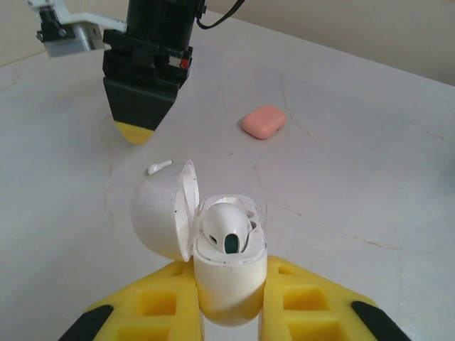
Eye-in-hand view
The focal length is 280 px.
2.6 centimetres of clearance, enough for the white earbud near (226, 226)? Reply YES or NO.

YES.

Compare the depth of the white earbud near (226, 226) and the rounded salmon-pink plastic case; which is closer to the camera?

The white earbud.

